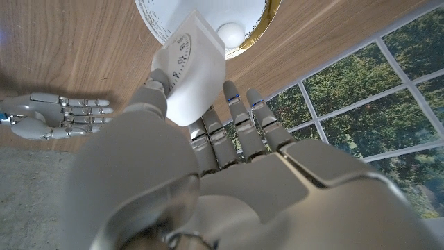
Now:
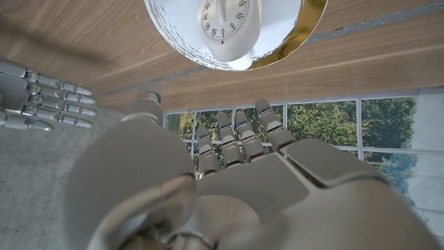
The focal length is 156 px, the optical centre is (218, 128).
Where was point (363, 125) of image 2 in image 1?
[397, 59]
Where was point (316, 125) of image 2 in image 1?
[342, 85]
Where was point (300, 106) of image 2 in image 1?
[316, 76]
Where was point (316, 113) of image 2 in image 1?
[337, 74]
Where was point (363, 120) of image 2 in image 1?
[395, 54]
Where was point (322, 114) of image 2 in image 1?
[344, 71]
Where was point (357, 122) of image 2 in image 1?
[389, 60]
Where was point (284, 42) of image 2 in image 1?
[267, 2]
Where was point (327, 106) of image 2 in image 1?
[346, 61]
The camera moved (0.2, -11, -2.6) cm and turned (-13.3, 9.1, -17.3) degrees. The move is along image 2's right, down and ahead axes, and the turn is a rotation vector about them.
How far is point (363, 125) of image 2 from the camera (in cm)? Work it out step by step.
In image 1: (397, 59)
Lens distortion: small, but non-square pixels can throw off triangulation
Depth ≈ 44.7 cm
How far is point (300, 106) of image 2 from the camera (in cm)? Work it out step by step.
In image 1: (316, 76)
Lens distortion: small, but non-square pixels can throw off triangulation
Depth ≈ 52.2 cm
